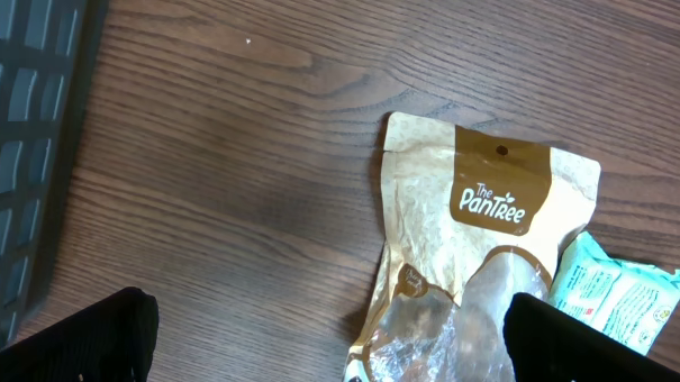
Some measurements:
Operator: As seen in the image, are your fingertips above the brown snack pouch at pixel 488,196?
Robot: No.
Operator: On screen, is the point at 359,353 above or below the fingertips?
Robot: The point at 359,353 appears below the fingertips in the photo.
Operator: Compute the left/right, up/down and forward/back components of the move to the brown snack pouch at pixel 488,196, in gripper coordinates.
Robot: The gripper should go 10.1 cm right, 3.6 cm down and 13.0 cm forward.
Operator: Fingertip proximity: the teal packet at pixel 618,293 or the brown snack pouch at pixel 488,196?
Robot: The brown snack pouch, it's closer.
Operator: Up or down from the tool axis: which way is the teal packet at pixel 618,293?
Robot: In gripper coordinates, the vertical direction toward the teal packet at pixel 618,293 is down.
